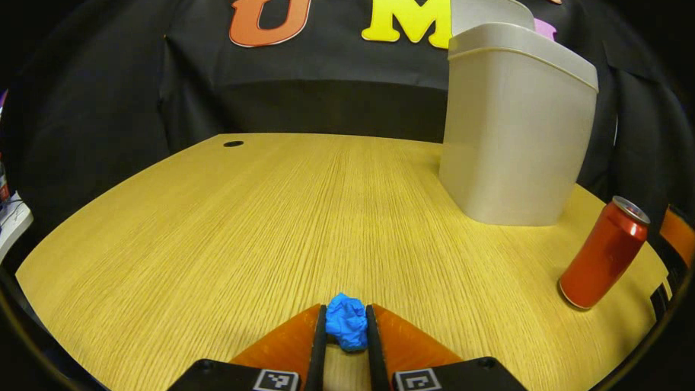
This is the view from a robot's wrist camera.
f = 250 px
Q: Which of the wooden table at (x=260, y=219) and point (x=389, y=153) is at the front, depth-wise?
A: The wooden table at (x=260, y=219), by the look of it.
Q: From this vantage point, how far off is point (x=260, y=209)?
A: The depth is 0.273m.
Q: State how much farther from the camera point (x=371, y=184) is than point (x=543, y=258).
A: By about 0.150m.
Q: Of the white bin at (x=515, y=127) and point (x=218, y=82), which is a longer way from the camera?
A: Point (x=218, y=82) is further away.
Q: What distance is point (x=522, y=258) from the camera at?
A: Point (x=522, y=258) sits about 0.204m away.
